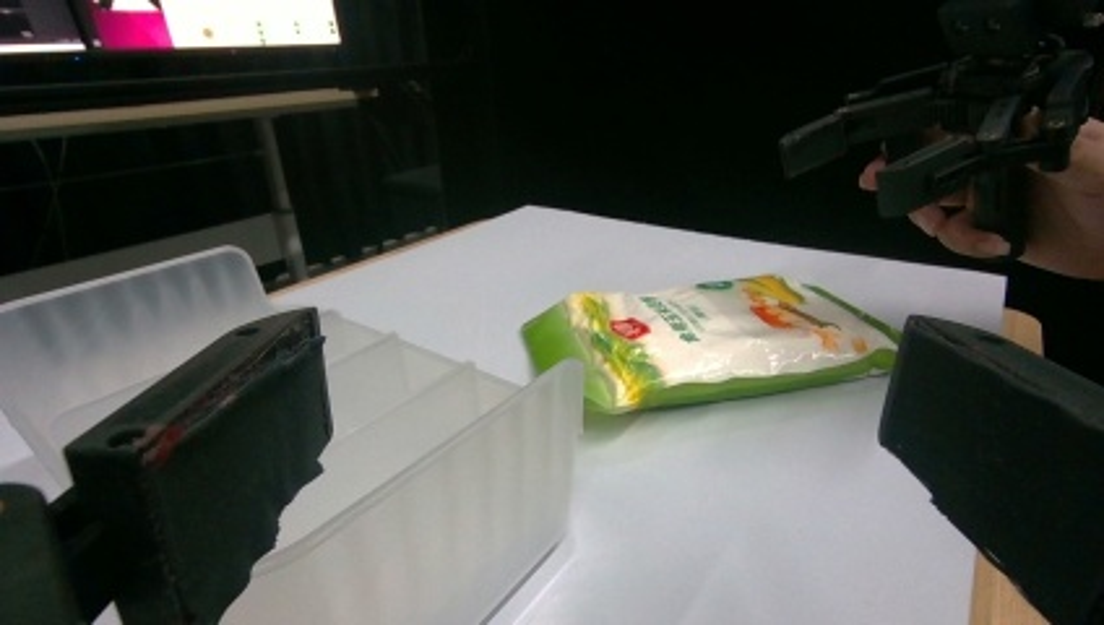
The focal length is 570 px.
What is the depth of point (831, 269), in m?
0.50
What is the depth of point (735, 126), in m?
1.02
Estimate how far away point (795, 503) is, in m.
0.25
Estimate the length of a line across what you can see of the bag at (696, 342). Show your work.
True size ≈ 22.9 cm
Edge pixels: (529, 359), (887, 324)
Size in the image = √((887 − 529)² + (359 − 324)²) = 360 px
